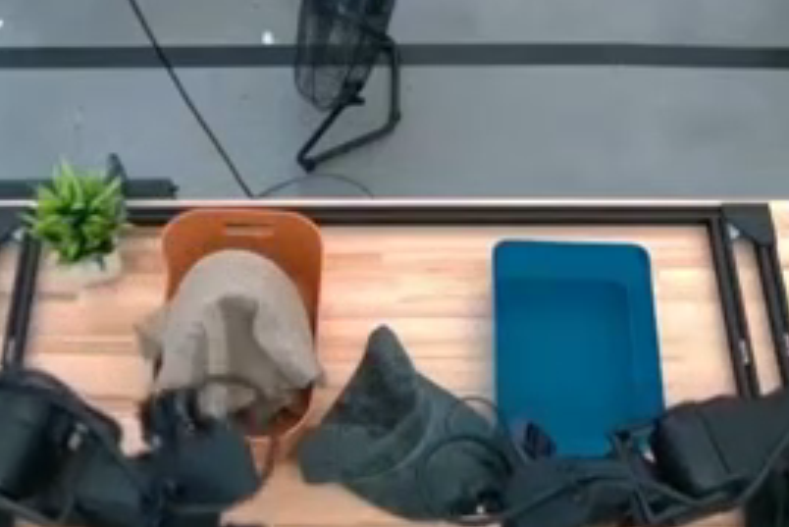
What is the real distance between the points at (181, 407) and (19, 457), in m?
0.17
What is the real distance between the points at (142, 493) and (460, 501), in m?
0.36
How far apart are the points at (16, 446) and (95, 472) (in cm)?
5.0
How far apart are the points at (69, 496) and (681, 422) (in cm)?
42.6
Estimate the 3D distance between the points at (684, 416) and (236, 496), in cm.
32.8
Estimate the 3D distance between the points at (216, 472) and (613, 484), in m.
0.28
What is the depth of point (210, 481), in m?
0.67
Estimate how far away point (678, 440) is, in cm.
67.7
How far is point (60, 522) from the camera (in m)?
0.58
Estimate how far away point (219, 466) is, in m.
0.67
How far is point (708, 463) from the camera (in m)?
0.67
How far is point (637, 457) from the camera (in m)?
0.68
